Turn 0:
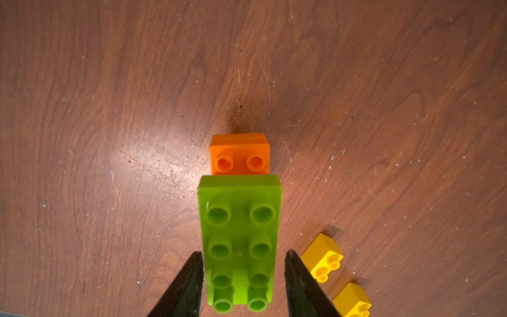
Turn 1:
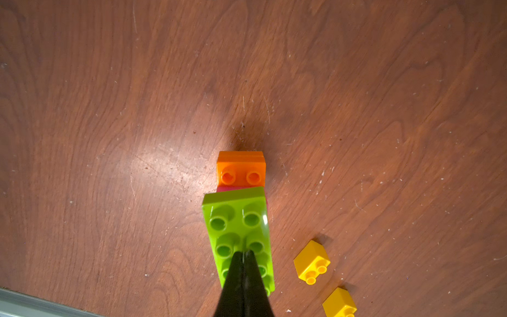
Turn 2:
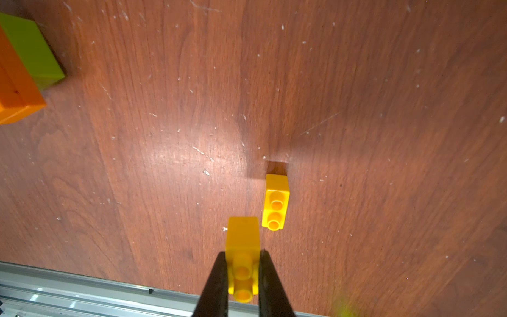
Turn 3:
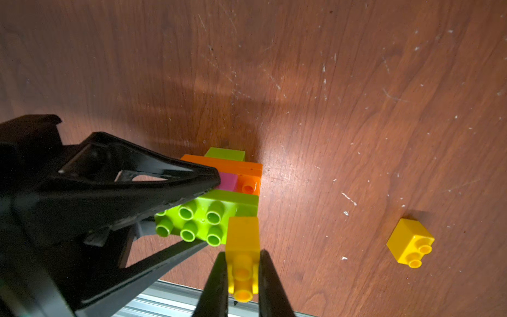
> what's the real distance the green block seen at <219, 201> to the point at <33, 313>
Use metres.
0.103 m
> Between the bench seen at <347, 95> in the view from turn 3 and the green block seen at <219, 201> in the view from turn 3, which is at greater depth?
The bench
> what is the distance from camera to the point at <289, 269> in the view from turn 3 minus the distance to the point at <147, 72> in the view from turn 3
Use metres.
0.074 m
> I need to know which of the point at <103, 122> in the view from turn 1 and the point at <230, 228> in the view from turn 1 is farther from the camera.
The point at <103, 122> in the view from turn 1
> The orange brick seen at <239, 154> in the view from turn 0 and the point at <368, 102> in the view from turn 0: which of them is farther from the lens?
The point at <368, 102> in the view from turn 0
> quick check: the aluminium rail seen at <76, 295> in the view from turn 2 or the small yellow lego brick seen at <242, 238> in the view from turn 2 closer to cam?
The small yellow lego brick
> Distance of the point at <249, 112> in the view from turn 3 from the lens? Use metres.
0.149 m
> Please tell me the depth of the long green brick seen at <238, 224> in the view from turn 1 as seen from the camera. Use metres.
0.096 m
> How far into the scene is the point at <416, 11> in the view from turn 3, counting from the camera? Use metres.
0.115 m
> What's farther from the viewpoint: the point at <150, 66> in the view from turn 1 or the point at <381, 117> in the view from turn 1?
The point at <381, 117> in the view from turn 1
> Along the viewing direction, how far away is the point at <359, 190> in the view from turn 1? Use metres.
0.178 m
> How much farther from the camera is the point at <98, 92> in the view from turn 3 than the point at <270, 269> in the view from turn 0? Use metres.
0.072 m
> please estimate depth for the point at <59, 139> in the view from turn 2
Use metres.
0.139 m
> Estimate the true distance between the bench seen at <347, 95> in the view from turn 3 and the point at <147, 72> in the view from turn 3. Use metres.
0.154 m
